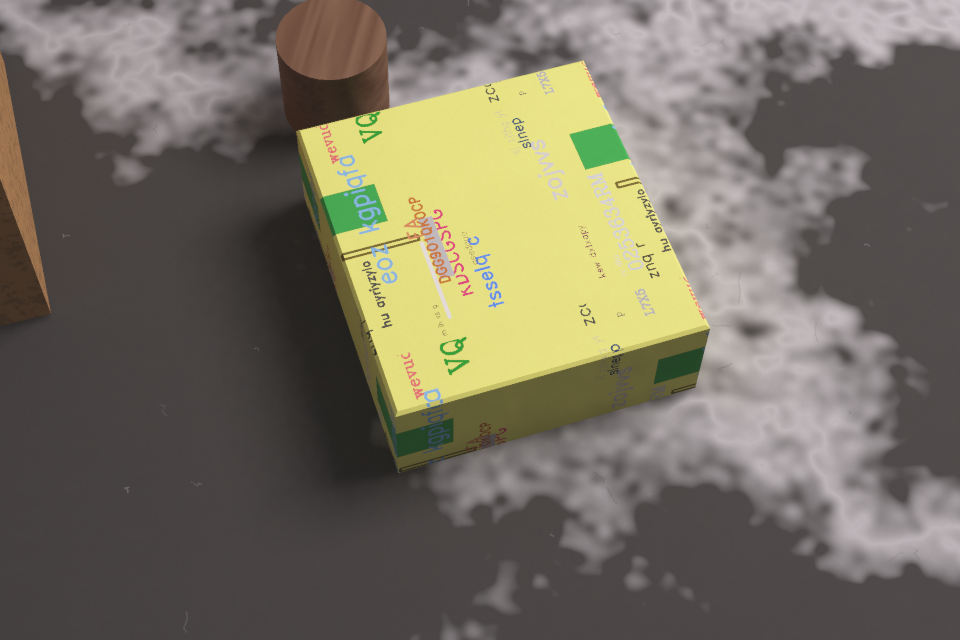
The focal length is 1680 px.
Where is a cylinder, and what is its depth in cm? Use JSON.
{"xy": [332, 62], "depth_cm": 42.6}
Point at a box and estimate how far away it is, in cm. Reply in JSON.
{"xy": [498, 264], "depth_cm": 39.2}
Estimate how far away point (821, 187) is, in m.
0.441
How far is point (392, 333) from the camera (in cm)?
38.1
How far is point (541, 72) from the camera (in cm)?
42.3
